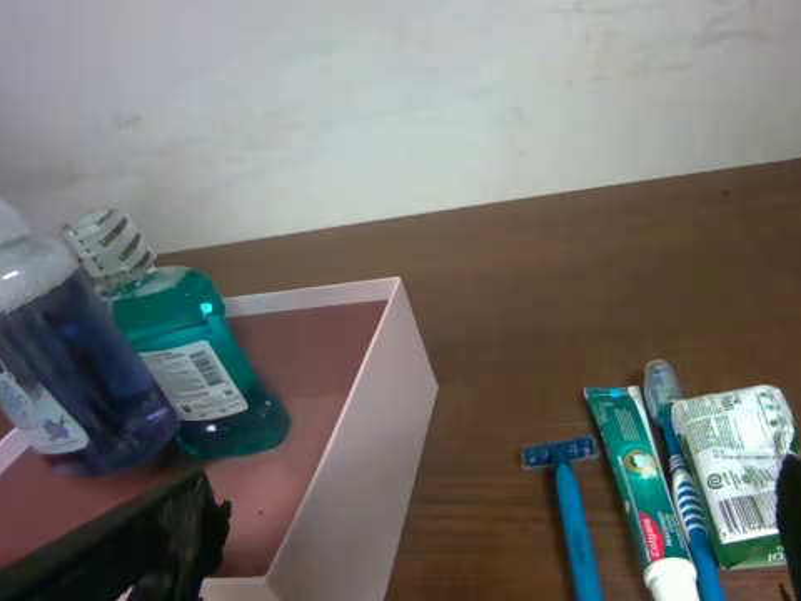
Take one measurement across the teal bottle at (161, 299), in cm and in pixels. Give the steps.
Physical size ≈ 16.9 cm
Opposite edges: (112, 210), (247, 454)
Apparent size = √((247 − 112)² + (454 − 210)²) = 279 px
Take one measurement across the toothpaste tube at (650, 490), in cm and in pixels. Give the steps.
Physical size ≈ 2.1 cm
Opposite edges: (623, 499), (666, 486)
Apparent size = √((666 − 623)² + (499 − 486)²) = 45 px
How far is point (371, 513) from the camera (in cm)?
25.3
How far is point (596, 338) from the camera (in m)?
0.389
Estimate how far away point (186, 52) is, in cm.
58.0
